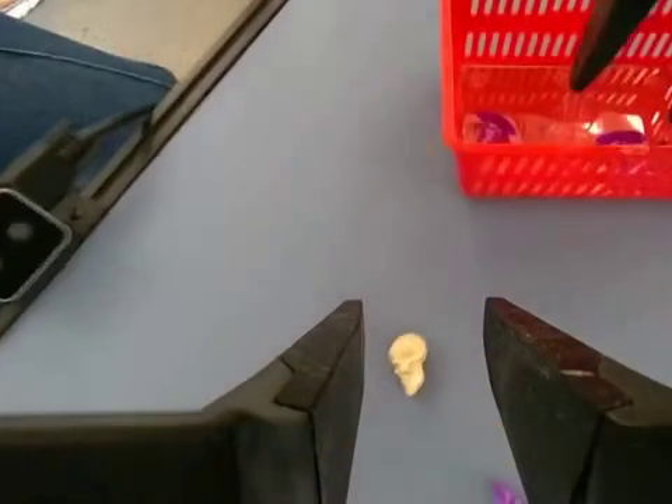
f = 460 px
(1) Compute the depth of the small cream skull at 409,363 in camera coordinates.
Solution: 188 mm.
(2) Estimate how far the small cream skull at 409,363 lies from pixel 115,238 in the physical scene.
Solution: 160 mm.
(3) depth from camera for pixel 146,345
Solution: 218 mm.
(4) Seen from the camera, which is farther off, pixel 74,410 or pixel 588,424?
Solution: Pixel 74,410.
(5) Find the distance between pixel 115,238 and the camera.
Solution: 243 mm.
